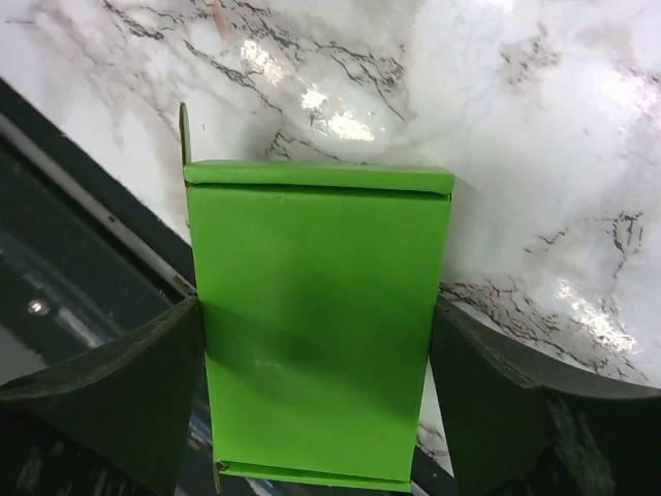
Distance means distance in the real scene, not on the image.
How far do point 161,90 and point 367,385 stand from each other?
0.143 meters

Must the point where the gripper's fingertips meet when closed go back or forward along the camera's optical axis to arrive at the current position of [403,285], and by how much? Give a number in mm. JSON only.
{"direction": "back", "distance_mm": 20}

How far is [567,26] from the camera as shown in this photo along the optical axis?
113 mm

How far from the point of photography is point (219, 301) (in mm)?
136

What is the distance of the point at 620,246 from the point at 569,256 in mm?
14

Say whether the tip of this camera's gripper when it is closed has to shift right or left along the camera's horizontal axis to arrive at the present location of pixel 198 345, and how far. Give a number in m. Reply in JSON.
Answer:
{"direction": "left", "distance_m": 0.037}

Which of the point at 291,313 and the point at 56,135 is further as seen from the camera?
the point at 56,135

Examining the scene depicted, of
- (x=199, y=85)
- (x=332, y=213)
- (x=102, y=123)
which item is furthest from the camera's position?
(x=102, y=123)

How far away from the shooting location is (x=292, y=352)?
0.141 metres

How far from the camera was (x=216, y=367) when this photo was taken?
0.479 ft

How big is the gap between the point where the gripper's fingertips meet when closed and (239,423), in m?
0.056

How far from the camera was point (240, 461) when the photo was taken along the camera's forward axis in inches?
6.39

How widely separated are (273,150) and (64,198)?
0.436 feet

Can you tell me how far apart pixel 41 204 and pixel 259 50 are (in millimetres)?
160

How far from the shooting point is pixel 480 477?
91mm

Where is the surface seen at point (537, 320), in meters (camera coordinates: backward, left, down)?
(-0.145, -0.074, 0.025)

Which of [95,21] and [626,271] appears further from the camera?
[95,21]

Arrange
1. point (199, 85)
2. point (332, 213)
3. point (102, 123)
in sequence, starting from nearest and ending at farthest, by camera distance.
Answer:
point (332, 213)
point (199, 85)
point (102, 123)

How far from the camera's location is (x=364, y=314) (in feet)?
0.438

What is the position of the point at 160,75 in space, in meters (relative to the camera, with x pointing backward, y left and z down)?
(-0.165, 0.071, -0.071)

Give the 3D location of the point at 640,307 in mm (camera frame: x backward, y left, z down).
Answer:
(-131, -101, 19)

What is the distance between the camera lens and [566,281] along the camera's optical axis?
0.448 ft

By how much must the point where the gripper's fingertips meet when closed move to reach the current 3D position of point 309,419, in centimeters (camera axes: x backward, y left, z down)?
(-0.2, 0.3, 4.4)

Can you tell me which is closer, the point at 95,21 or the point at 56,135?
the point at 95,21

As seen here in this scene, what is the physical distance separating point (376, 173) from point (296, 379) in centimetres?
7.8

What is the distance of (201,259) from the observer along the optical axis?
0.132m

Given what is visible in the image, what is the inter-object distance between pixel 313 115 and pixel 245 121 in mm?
29
